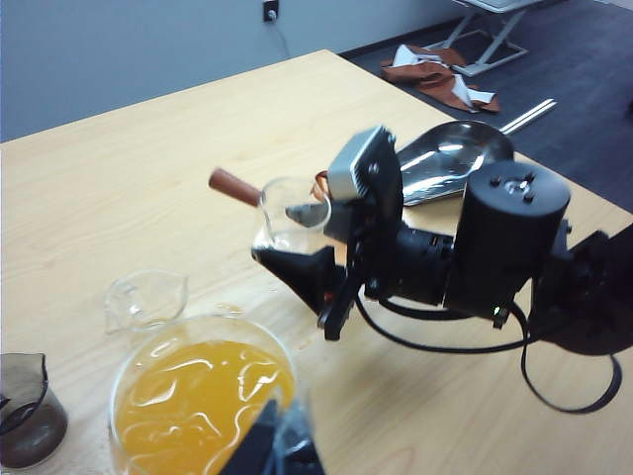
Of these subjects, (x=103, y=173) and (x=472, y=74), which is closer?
(x=103, y=173)

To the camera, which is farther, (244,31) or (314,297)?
(244,31)

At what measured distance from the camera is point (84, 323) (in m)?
0.399

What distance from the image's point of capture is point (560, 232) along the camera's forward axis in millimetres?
299

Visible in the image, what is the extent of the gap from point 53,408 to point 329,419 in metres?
0.200

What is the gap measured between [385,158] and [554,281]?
0.138 m

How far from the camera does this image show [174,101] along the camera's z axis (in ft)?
2.215

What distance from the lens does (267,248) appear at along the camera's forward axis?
35.2cm

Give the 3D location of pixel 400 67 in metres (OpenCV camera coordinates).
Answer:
(0.448, -1.019, 2.684)

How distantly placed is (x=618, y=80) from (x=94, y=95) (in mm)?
3114

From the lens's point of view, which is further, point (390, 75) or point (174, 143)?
point (390, 75)

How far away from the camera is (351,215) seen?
0.320 m

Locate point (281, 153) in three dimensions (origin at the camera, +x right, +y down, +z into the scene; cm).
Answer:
(-5.9, -11.6, 61.1)

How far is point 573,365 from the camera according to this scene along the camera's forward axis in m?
0.421

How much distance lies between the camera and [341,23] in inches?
97.65

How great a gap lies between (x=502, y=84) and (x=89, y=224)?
9.107 feet

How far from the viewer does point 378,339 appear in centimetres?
41.8
